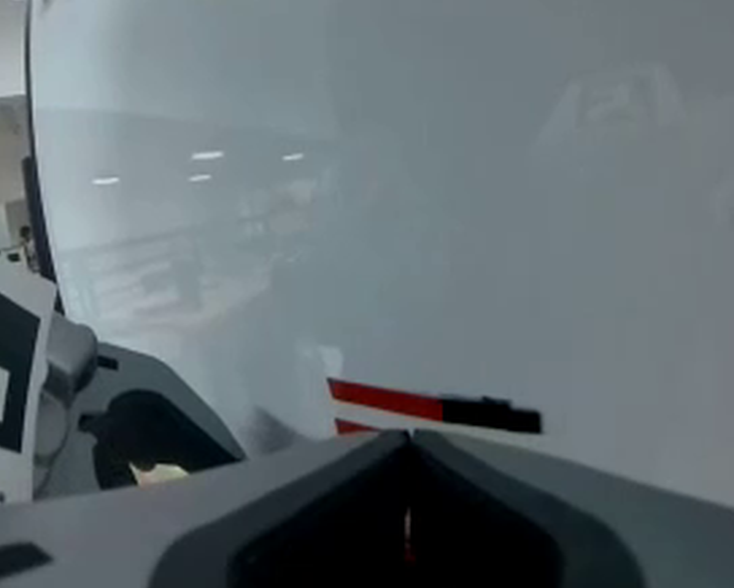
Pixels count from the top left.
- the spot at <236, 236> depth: 0.21m
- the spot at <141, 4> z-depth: 0.21m
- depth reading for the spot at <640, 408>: 0.11m
